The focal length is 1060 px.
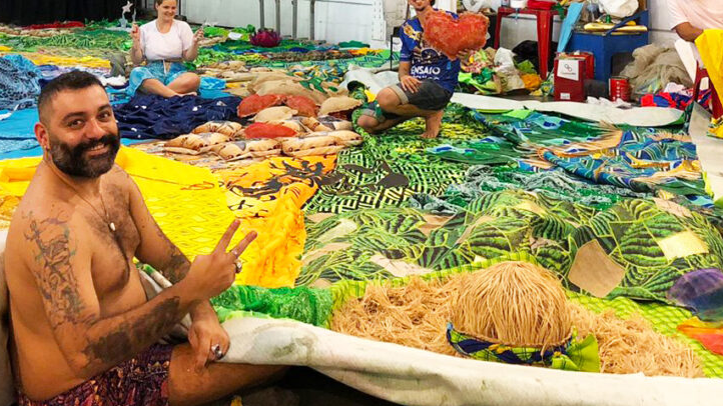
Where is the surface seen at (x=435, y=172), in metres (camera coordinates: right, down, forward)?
(0.46, -0.19, 6.56)

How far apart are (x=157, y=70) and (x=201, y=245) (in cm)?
463

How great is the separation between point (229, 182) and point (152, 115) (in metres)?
2.20

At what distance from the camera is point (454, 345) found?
332 centimetres

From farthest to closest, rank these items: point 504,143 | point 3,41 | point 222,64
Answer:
point 3,41 → point 222,64 → point 504,143

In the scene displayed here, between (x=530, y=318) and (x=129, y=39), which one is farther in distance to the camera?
(x=129, y=39)

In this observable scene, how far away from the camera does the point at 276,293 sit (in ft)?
11.7

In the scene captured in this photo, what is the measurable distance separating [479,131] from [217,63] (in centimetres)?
496

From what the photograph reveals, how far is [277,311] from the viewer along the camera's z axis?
345 cm

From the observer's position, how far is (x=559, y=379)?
314cm

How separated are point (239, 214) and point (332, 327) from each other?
80.3 inches

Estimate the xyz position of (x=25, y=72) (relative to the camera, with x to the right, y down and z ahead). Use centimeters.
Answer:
(-306, -119, 958)

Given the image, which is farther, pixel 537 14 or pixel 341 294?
pixel 537 14

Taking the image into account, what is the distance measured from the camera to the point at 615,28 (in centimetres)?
997

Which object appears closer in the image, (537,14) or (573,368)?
(573,368)

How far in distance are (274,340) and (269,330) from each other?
0.13 feet

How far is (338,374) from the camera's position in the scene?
3.15 metres

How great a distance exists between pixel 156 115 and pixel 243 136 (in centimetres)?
96

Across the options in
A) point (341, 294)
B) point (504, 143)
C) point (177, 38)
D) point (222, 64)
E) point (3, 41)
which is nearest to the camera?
point (341, 294)

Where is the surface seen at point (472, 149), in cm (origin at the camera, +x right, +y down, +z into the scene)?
(77, -37, 734)

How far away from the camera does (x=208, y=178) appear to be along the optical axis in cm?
633

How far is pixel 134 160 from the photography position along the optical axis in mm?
6726

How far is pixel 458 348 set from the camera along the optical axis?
10.8 ft
